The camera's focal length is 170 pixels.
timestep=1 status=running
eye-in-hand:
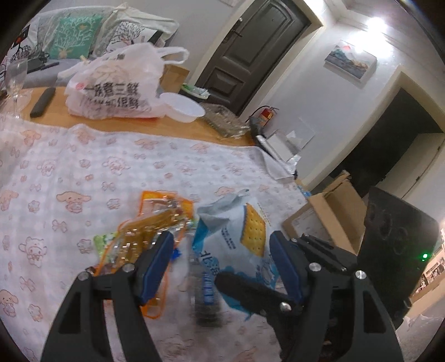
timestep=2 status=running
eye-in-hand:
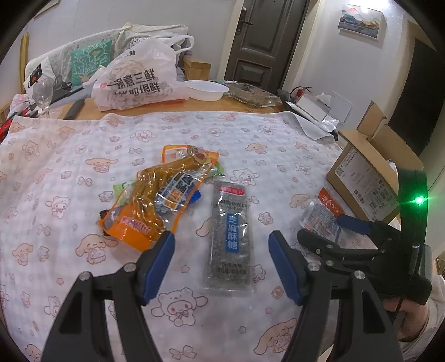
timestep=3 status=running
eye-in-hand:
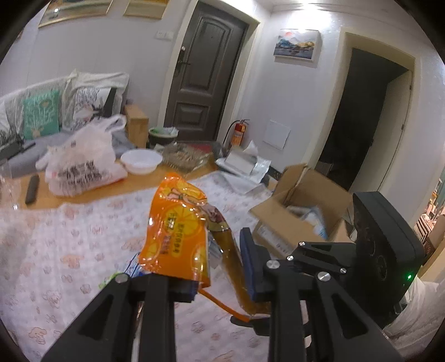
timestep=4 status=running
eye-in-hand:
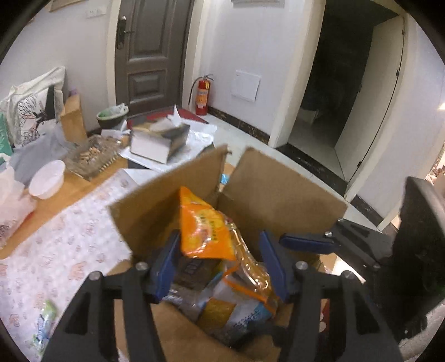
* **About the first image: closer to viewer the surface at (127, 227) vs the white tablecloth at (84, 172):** The surface at (127, 227).
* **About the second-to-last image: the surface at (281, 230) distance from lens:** 26 centimetres.
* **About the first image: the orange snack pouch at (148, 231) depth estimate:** 17 centimetres.
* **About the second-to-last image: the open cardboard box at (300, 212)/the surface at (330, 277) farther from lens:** The open cardboard box at (300, 212).
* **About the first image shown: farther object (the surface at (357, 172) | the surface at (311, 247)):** The surface at (357, 172).
